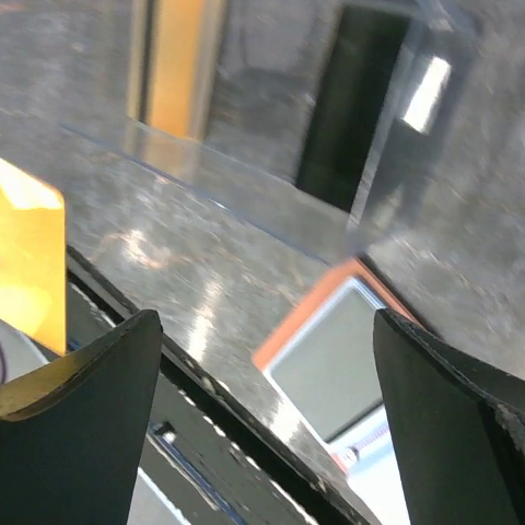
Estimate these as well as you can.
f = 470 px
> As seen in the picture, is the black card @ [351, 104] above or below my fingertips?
above
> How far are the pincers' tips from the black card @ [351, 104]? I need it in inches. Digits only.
4.7
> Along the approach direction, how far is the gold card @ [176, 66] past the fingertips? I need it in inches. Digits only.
6.8
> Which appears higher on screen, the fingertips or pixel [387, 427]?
the fingertips
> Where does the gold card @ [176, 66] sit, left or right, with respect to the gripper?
left
